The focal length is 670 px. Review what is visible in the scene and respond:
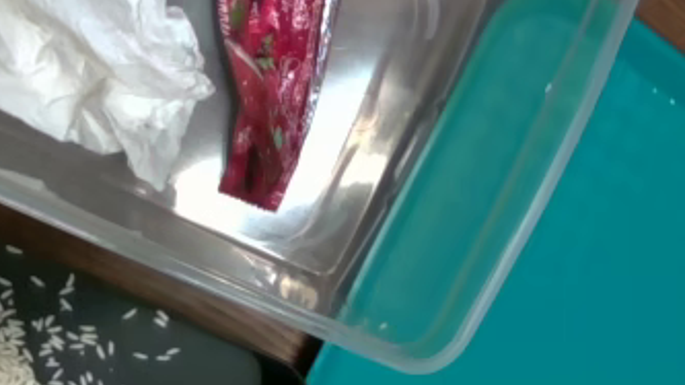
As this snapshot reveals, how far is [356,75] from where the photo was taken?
0.32m

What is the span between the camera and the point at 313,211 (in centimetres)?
31.6

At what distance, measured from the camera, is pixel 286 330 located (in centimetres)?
32.0

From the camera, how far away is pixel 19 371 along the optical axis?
27.1 cm

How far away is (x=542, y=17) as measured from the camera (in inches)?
13.54

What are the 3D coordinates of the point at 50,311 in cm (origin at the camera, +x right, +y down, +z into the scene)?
(-12.6, 5.1, 27.5)

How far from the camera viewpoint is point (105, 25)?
0.808 feet

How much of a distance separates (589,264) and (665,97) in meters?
0.10

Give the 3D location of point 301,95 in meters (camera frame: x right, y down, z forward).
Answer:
(-0.017, -0.037, 0.266)

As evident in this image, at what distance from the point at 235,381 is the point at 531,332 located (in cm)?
16.6

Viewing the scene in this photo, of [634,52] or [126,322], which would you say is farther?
[634,52]

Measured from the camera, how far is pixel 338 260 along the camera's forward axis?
0.32 metres

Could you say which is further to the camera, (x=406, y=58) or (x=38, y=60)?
(x=406, y=58)

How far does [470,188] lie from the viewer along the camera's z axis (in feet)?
1.10

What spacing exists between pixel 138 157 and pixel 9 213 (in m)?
0.06

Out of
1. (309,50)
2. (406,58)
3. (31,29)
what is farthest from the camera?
(406,58)

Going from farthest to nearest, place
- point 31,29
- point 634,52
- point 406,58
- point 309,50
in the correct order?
point 634,52 → point 406,58 → point 309,50 → point 31,29

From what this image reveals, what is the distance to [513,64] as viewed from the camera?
1.122 ft

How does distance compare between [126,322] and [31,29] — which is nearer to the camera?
[31,29]

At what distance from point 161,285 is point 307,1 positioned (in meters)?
0.14

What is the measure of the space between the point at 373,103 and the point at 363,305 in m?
0.10

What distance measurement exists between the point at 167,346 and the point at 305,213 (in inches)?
3.49

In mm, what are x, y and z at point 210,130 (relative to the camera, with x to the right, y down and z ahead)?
(-58, -27, 292)
